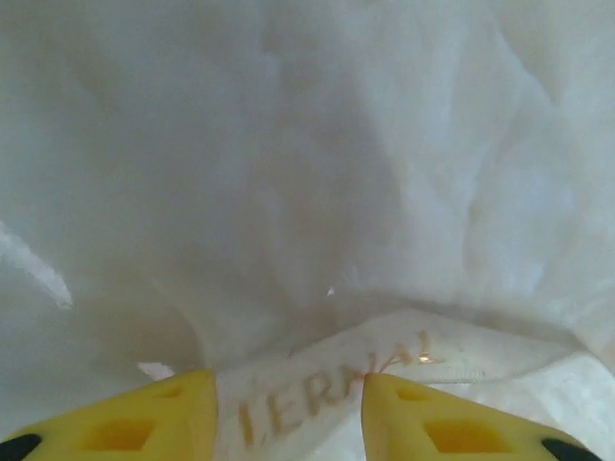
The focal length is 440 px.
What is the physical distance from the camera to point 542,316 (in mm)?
127

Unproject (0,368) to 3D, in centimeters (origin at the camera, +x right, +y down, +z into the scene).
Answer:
(-6.0, 2.7, 8.2)

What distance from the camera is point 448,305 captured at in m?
0.112

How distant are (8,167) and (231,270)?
1.67 inches

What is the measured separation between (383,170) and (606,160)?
58mm

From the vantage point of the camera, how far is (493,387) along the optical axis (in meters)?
0.135

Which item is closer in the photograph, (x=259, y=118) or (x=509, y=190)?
(x=259, y=118)

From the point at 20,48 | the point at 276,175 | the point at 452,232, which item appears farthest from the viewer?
the point at 452,232

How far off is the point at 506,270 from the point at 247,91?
0.081 m

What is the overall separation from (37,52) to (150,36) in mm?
16

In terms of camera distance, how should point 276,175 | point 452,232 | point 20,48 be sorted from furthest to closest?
point 452,232
point 276,175
point 20,48

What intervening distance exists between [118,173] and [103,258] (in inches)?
0.67

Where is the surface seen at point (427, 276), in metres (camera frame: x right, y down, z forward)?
(0.028, 0.011, 0.105)

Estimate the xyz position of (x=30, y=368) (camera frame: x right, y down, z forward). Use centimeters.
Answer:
(-5.6, 2.8, 8.4)

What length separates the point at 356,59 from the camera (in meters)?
0.075

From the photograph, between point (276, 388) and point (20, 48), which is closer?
point (20, 48)

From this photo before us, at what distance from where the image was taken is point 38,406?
8.9 cm

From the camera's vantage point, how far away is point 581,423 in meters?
0.157

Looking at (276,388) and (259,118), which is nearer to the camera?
(259,118)

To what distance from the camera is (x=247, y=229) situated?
8.4 cm

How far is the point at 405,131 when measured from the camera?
0.085m

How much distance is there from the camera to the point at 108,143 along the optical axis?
6.9 centimetres
